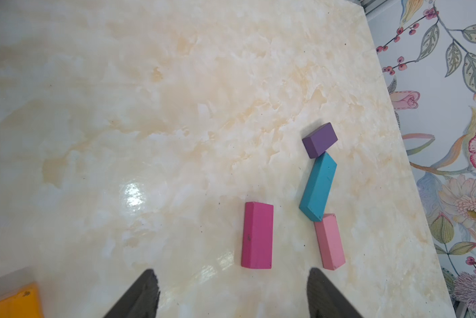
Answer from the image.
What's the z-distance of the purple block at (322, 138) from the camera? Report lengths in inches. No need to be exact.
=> approximately 13 in
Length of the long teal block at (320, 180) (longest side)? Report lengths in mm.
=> approximately 92 mm
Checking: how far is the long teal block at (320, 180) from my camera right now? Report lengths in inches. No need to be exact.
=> approximately 12 in
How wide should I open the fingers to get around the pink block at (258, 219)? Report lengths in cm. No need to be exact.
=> approximately 3 cm
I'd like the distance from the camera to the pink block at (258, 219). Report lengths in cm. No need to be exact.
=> approximately 23 cm
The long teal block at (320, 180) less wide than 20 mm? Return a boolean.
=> false
